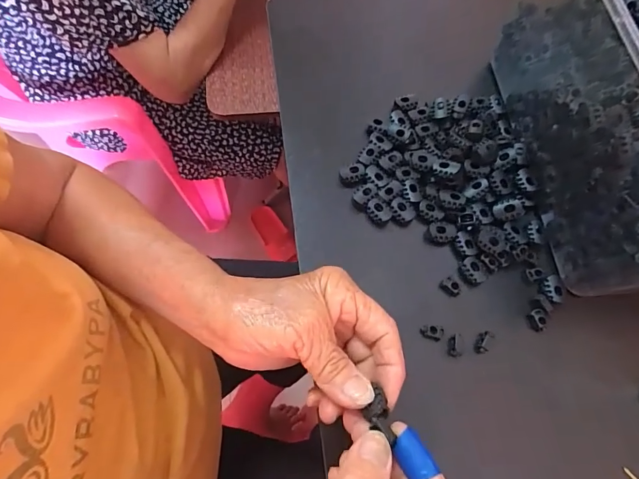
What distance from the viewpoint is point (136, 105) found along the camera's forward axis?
0.660 metres

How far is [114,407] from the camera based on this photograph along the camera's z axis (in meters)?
0.249

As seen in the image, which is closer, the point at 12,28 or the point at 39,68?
the point at 12,28

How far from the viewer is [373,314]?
22.7 centimetres

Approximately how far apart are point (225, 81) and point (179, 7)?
0.370 m

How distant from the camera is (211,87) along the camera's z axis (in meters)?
0.622

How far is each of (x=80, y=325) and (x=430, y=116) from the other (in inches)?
12.48

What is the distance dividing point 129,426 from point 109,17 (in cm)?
54.1

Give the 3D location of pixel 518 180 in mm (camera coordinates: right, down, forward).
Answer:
(167, -50, 326)

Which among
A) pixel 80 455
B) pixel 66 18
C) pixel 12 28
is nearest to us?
pixel 80 455

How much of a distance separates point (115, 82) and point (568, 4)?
729mm

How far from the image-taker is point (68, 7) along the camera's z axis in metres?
0.540

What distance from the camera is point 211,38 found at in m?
0.629

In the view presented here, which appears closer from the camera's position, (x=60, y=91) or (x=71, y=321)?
(x=71, y=321)

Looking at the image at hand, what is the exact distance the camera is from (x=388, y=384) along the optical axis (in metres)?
0.218

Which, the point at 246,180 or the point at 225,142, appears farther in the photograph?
the point at 246,180

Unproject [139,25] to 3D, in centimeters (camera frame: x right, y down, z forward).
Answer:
(-25.9, -30.8, 55.8)

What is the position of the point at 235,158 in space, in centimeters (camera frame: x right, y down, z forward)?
(-16.8, -16.1, 77.6)

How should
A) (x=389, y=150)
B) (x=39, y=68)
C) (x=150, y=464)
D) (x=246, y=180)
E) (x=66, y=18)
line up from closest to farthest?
(x=150, y=464), (x=389, y=150), (x=66, y=18), (x=39, y=68), (x=246, y=180)

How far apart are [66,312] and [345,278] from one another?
0.162 meters

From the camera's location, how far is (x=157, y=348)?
0.303 metres

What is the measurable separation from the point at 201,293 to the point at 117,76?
671mm

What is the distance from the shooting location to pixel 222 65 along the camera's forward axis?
64.1 centimetres
